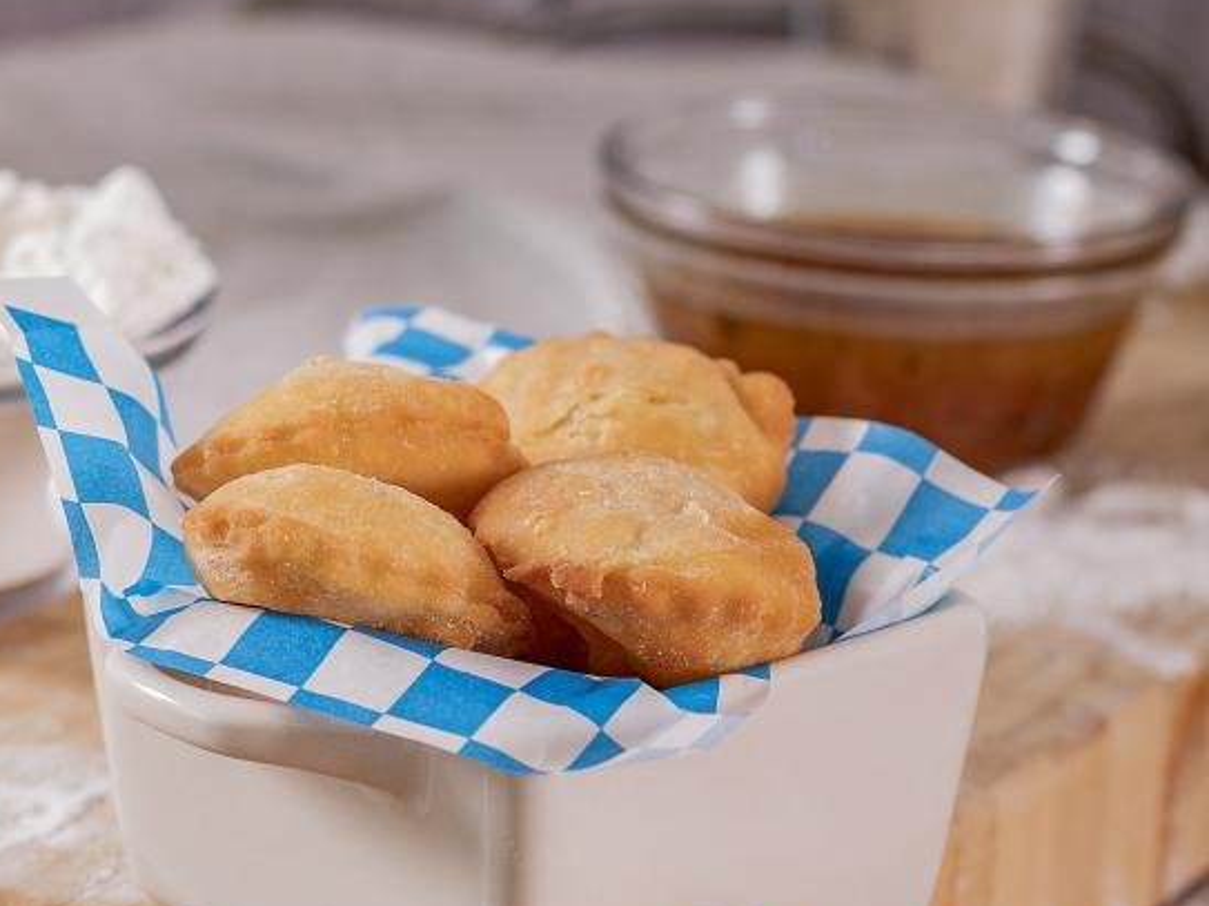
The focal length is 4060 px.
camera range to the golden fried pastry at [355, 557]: 26.6 in
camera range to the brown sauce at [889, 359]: 39.0 in
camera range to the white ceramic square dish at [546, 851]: 26.6 in
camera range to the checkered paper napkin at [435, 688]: 26.3 in
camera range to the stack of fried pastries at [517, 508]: 27.5 in
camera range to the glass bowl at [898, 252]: 38.5 in
